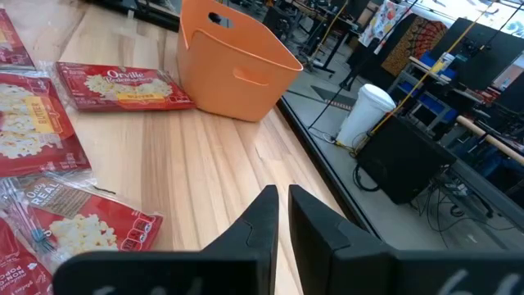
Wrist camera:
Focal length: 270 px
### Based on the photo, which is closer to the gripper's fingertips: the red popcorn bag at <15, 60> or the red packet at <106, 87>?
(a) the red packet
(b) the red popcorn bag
a

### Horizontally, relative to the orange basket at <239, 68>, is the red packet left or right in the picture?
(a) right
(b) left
b

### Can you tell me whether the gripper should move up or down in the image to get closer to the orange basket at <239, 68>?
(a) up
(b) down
a

